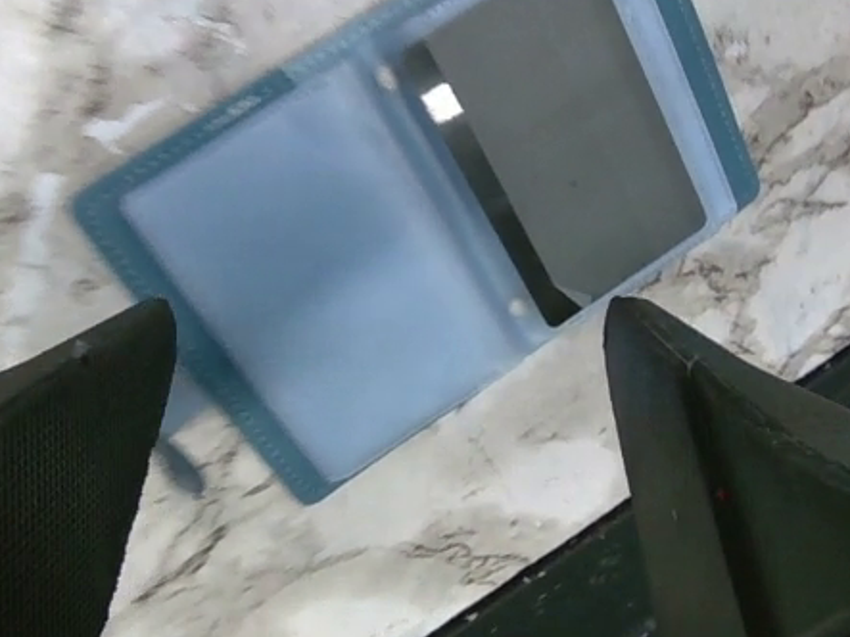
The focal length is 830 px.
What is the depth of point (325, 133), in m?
0.20
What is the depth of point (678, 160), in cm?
22.1
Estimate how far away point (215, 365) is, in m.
0.20
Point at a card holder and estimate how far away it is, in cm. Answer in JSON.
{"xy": [453, 181], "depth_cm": 20.7}
